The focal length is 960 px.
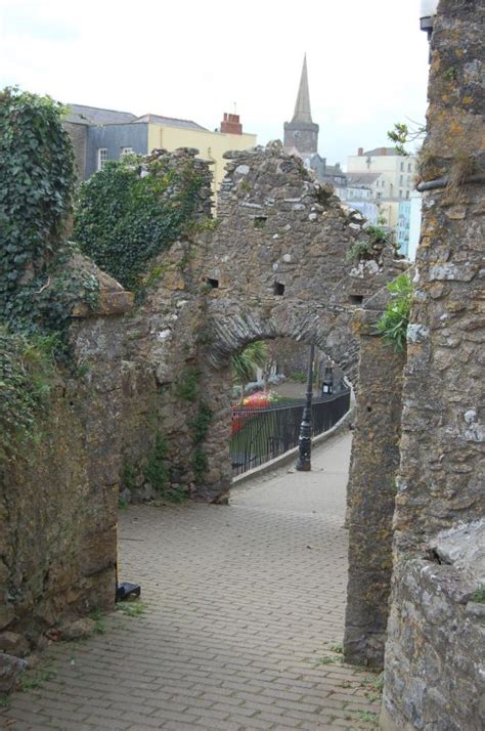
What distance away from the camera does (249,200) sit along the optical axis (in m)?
13.2

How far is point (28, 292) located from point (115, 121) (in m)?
33.4

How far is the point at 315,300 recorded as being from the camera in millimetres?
12734

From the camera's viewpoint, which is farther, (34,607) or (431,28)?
(34,607)

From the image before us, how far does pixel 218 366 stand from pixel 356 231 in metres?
2.90

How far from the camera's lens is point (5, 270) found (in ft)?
24.7

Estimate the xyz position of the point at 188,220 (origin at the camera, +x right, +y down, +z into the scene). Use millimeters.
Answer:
(-773, -2085, 13750)

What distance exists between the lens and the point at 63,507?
23.0 ft

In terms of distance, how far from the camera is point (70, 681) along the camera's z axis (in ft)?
20.6

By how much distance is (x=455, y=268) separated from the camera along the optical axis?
499cm

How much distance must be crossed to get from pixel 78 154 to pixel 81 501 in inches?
1010

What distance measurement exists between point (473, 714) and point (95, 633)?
3.95 m

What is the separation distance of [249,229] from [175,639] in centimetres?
720

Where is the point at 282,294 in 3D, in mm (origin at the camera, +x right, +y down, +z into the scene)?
(553, -973, 13062)

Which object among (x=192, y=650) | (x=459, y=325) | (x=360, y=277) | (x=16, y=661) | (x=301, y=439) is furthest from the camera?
(x=301, y=439)

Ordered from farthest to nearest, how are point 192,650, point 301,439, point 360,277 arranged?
point 301,439
point 360,277
point 192,650

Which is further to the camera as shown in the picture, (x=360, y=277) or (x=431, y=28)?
(x=360, y=277)

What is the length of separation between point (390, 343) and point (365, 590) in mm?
1759

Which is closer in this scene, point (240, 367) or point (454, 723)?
point (454, 723)

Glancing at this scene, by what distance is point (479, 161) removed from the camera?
16.0ft

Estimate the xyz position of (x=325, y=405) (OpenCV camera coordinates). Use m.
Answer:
(2.35, 1.14, 26.97)

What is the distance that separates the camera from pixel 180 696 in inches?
240

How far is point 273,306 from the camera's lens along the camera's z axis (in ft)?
43.0
